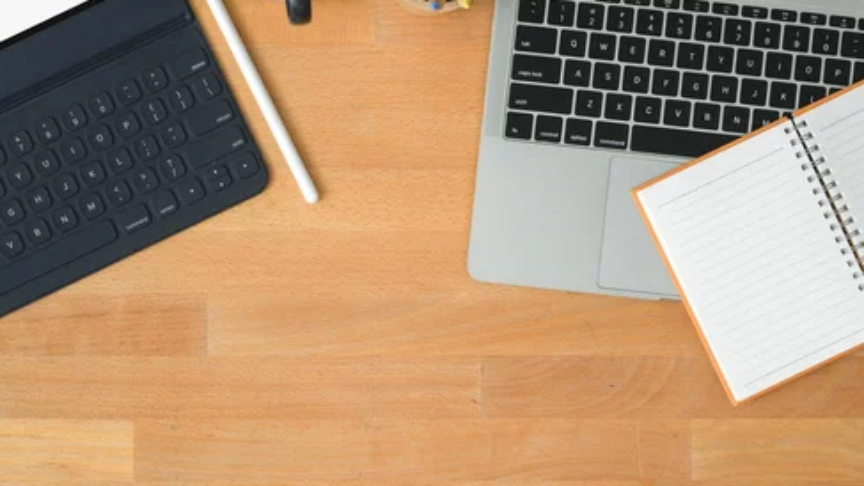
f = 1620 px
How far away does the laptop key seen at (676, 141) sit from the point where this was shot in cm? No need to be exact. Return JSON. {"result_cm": 104}
